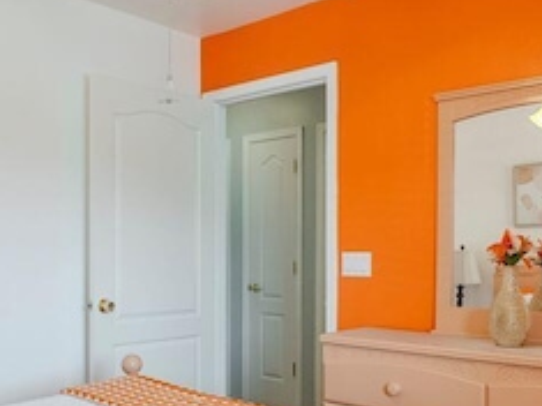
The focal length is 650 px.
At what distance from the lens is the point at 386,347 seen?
254cm

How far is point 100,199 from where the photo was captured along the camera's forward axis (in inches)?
126

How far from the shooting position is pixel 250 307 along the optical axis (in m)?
4.80

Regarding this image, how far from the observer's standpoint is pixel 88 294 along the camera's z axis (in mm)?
3139

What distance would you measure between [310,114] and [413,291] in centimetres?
205

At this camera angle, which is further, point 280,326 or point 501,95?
point 280,326

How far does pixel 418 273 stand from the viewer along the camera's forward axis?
2913 mm

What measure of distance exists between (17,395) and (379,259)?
70.7 inches

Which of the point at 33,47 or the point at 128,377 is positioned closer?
the point at 128,377

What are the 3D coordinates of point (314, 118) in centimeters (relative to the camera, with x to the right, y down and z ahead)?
(30, -57, 464)

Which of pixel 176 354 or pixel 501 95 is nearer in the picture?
pixel 501 95

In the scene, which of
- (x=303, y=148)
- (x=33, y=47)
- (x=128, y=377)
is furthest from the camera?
(x=303, y=148)

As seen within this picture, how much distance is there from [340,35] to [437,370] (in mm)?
1718

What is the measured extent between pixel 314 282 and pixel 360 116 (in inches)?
64.2

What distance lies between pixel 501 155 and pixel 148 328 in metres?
1.91

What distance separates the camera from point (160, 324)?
340 cm

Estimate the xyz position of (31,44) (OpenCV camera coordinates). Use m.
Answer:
(-1.13, -0.73, 3.10)

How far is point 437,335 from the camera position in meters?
2.74

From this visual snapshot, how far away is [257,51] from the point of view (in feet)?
11.9

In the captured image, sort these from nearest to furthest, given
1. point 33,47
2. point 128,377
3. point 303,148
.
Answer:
1. point 128,377
2. point 33,47
3. point 303,148

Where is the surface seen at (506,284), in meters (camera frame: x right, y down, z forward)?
(0.89, 0.32, 2.46)

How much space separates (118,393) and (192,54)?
2278mm

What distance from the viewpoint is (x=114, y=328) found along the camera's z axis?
3.18 metres
